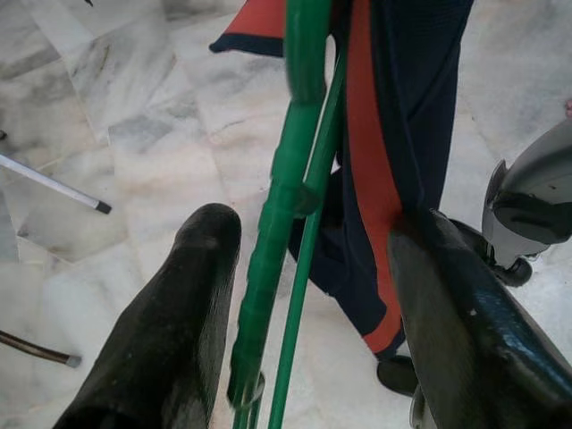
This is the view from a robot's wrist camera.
Can you tell if the point at (508, 240) is more than 30 cm away from the camera? (Y/N) Y
Can you tell if the point at (70, 162) is more than 70 cm away from the camera? (Y/N) Y
Can you tell if the point at (190, 286) is more than 3 cm away from the camera? (Y/N) Y
Can you tell if the point at (345, 386) is more than 140 cm away from the camera? (Y/N) N
Can you tell if the point at (196, 25) is more than 200 cm away from the camera? (Y/N) N
Can you tell if the point at (429, 214) is more than 5 cm away from the camera? (Y/N) Y
